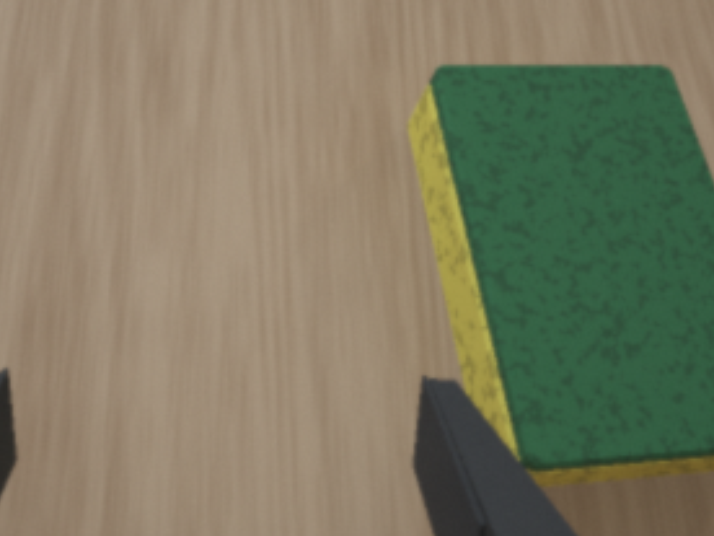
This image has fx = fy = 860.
the sponge left-right relation to gripper	Right.
the spot at <55, 231> relative offset (hand frame)	Left 0.046 m, up 0.001 m, forward 0.093 m.
TCP to the sponge along tool axis	0.074 m.
